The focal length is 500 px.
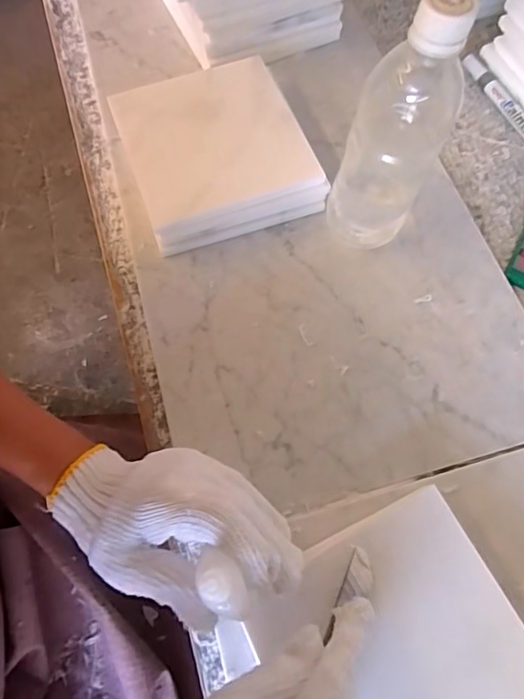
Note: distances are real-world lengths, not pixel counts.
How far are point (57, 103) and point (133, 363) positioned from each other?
1450mm

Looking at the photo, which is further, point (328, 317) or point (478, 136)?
point (478, 136)

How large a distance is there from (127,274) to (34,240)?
1051 mm

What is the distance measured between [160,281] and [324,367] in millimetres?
153

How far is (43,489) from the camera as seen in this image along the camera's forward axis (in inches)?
12.96

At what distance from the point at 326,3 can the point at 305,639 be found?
0.547m

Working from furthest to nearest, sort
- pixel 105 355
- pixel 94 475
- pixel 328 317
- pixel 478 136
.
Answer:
pixel 105 355 → pixel 478 136 → pixel 328 317 → pixel 94 475

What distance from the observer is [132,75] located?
49.5 cm

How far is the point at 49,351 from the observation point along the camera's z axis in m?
1.227

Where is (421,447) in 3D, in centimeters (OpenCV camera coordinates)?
(11.7, 7.1, 38.8)

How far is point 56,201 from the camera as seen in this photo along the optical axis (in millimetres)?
1380

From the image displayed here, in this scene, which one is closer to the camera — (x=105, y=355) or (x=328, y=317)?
(x=328, y=317)

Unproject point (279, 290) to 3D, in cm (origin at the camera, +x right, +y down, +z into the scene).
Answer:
(1.4, -5.0, 42.1)

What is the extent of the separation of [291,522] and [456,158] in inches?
14.68

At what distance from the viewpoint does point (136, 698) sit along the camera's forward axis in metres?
0.391

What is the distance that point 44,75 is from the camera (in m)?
1.535

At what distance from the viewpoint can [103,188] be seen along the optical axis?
1.508 feet

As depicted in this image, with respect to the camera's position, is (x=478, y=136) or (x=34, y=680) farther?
(x=478, y=136)

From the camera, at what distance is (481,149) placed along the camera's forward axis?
49.4cm

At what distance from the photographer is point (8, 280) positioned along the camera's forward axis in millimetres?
1287

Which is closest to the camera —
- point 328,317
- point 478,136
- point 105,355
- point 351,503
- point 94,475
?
point 94,475

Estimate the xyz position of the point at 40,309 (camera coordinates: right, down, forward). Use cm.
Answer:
(-57.4, -10.5, 126.8)

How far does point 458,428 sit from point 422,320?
8.8cm
